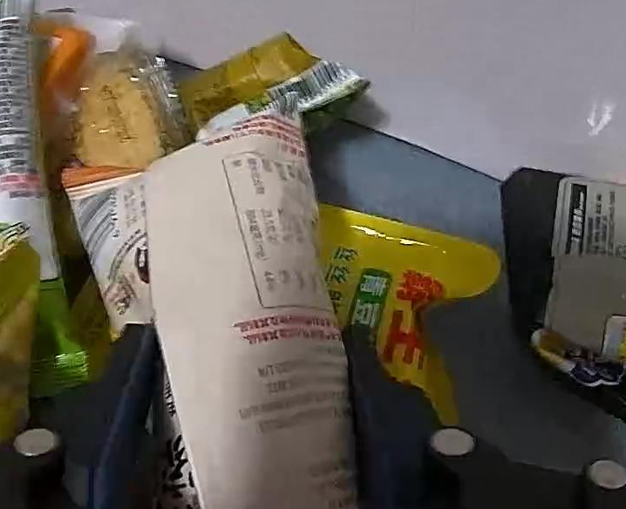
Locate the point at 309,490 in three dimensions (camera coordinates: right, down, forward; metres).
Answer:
(0.000, 0.041, 0.087)

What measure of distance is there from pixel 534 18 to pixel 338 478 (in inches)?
4.88

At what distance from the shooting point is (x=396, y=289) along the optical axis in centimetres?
14.2

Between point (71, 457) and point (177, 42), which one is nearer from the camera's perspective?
point (71, 457)

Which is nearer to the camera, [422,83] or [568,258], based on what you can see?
[568,258]

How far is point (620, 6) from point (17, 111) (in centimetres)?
17.4

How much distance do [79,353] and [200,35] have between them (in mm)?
127

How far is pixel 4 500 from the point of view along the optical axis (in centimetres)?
6.0

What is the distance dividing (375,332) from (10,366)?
9.3 centimetres

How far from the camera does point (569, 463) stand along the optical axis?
0.14 meters

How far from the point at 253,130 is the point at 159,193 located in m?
0.03

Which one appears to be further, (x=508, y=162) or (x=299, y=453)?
(x=508, y=162)

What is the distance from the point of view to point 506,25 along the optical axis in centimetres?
13.5

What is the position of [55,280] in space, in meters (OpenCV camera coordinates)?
(-0.071, 0.008, 0.137)

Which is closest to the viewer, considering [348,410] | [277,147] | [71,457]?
[71,457]

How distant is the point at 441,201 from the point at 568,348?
7.4 cm

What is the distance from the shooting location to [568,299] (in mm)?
134

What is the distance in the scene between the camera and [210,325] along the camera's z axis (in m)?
0.10

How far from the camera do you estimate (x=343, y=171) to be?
19.0 centimetres

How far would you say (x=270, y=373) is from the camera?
96 millimetres

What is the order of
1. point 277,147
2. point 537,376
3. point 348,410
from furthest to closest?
point 537,376, point 277,147, point 348,410

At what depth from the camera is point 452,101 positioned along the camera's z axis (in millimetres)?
169

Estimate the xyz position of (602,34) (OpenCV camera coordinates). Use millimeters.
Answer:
(81, -57, 122)
